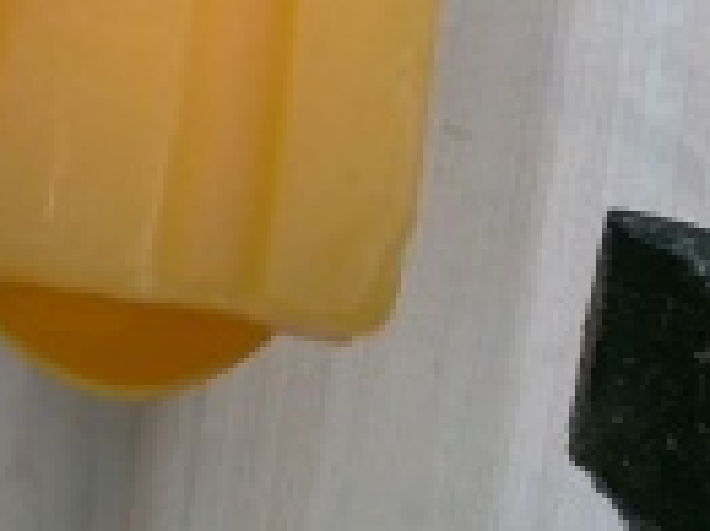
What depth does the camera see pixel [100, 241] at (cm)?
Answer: 11.9
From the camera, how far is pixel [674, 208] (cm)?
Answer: 21.7
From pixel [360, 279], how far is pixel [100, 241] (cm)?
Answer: 2.7
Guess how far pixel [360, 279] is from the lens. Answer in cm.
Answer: 12.3
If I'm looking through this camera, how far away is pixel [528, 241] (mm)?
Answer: 213
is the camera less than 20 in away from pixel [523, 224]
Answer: yes
